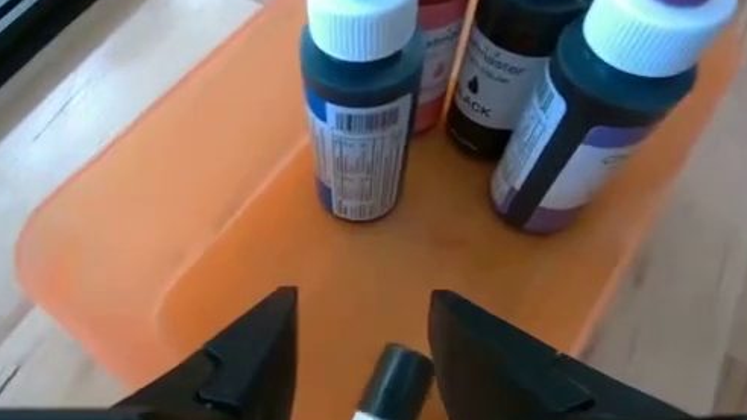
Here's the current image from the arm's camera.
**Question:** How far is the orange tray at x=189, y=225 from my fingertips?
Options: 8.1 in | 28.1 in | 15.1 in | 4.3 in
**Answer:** 4.3 in

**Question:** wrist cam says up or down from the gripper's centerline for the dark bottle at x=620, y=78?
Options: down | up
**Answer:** up

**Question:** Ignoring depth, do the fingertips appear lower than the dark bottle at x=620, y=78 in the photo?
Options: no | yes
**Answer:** yes

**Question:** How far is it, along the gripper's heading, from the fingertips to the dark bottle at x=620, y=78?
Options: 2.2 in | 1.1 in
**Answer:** 1.1 in

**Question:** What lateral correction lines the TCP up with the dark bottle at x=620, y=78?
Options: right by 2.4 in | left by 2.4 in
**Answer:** right by 2.4 in

